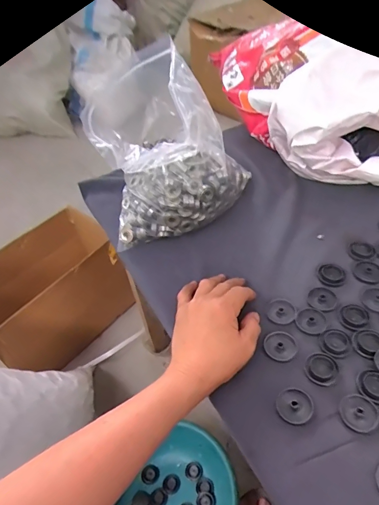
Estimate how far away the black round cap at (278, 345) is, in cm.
41.0
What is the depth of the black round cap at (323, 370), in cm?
38.9
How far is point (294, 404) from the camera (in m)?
0.362
